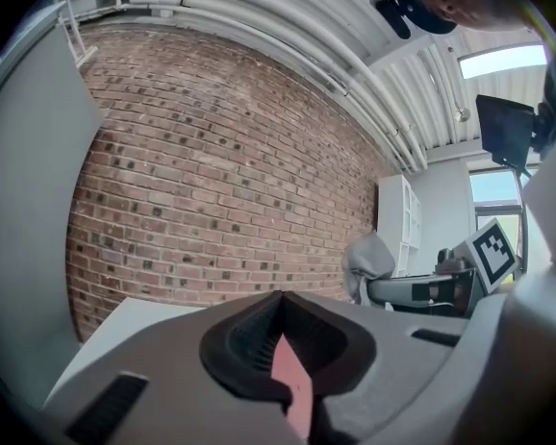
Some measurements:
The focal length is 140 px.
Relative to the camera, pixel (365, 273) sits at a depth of 16.9 cm.
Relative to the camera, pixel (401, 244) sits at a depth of 107.1 cm.
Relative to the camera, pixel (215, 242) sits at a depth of 64.5 cm.
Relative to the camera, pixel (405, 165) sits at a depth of 182.6 cm.
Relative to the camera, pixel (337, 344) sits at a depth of 5.5 cm.
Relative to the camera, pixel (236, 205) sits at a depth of 69.6 cm.
